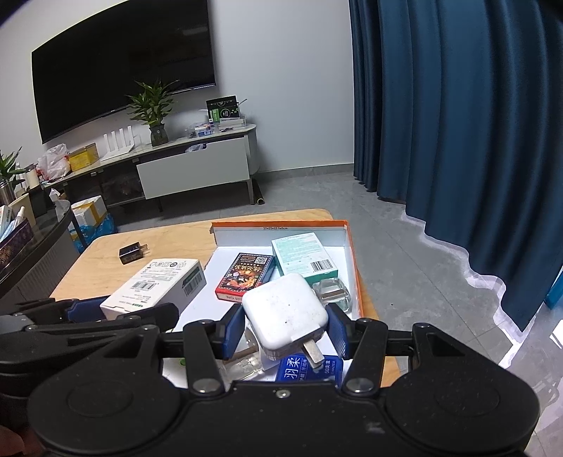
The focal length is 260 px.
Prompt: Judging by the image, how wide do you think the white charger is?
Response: The span of the white charger from edge to edge is 3.7cm.

